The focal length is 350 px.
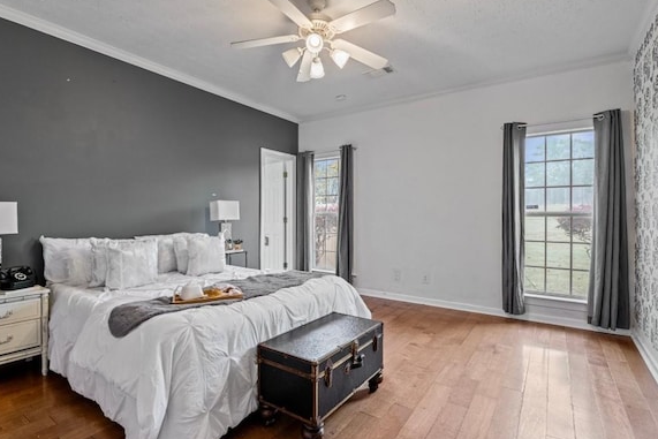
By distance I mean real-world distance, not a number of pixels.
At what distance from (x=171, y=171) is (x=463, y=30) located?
3.25 meters

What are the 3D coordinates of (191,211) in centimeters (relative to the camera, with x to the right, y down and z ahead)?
(-161, -9, 412)

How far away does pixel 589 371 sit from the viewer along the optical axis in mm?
2647

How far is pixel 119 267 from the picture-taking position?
8.79 ft

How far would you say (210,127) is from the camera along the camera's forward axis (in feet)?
14.3

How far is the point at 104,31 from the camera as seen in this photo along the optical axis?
303 centimetres

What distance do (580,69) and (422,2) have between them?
2198 millimetres

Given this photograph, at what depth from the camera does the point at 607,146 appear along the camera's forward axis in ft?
11.0

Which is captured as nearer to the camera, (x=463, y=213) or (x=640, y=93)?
(x=640, y=93)

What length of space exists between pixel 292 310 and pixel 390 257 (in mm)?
2793

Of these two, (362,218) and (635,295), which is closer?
(635,295)

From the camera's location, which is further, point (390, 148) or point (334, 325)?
point (390, 148)

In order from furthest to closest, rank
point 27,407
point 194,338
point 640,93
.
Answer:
point 640,93
point 27,407
point 194,338

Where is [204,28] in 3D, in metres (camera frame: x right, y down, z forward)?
(-1.05, -1.62, 2.96)

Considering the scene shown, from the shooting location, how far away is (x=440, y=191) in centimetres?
446

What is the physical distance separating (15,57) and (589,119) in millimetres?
5229

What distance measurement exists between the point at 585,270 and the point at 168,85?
195 inches

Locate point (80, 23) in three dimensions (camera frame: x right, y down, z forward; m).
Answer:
(-2.05, -1.61, 2.90)

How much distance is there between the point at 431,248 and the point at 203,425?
350 centimetres

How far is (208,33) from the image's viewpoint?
10.0 ft

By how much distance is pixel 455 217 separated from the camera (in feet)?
14.3

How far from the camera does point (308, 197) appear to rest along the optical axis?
5560mm

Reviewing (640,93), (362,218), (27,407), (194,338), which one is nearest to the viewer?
(194,338)
